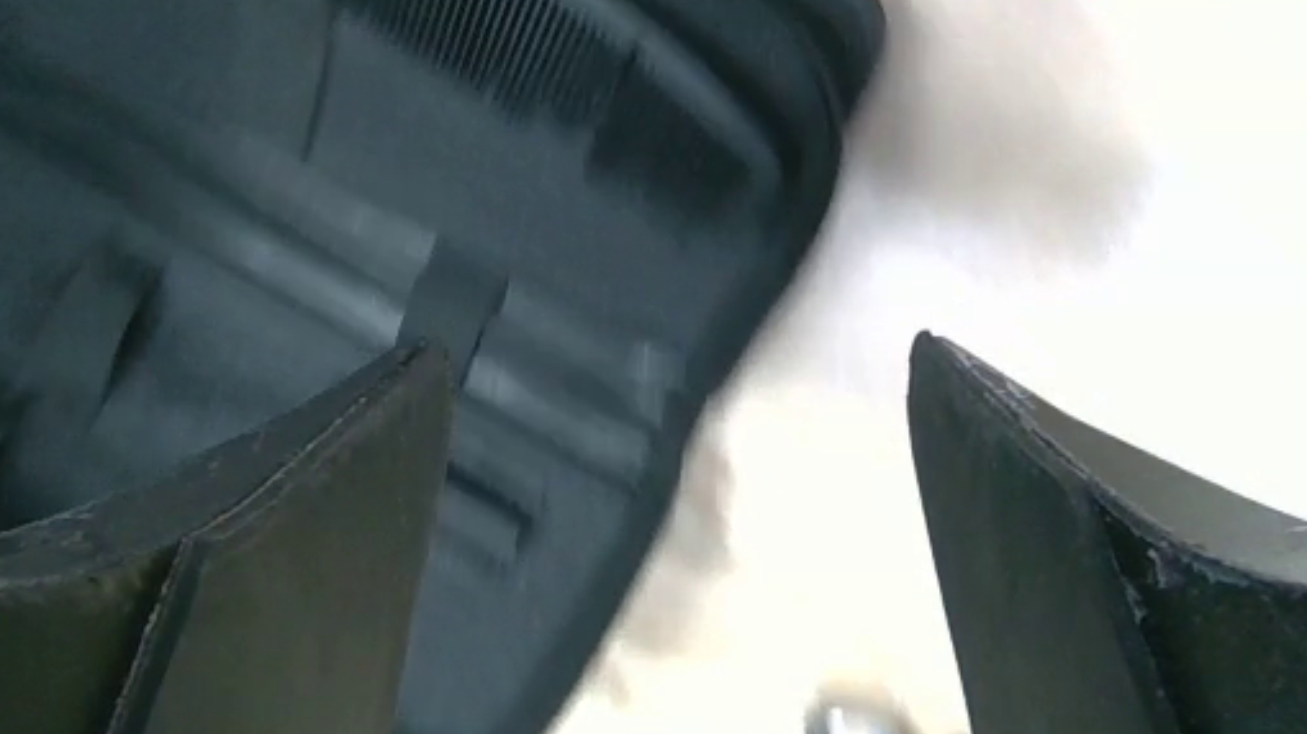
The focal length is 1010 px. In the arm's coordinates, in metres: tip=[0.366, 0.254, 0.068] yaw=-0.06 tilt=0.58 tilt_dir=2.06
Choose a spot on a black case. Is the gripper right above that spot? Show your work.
Black case: pixel (301, 57)
Where the gripper would land: (749, 258)
Gap right in the image ~ -0.095 m
Gap up in the image ~ 0.029 m
Image right, in the arm's axes = (cos(yaw), sin(yaw)) = (cos(-0.06), sin(-0.06)) = (0.998, -0.060)
Image up, in the arm's axes = (-sin(yaw), cos(yaw)) = (0.060, 0.998)
Move = gap right * image right + gap up * image up = -0.095 * (0.998, -0.060) + 0.029 * (0.060, 0.998) = (-0.093, 0.035) m
Target = tip + move = (0.366, 0.254) + (-0.093, 0.035) = (0.273, 0.289) m
Length of the move = sqrt((-0.093)**2 + 0.035**2) = 0.099 m
Lined up (within 0.02 m)? 0.099 >= 0.02, so no
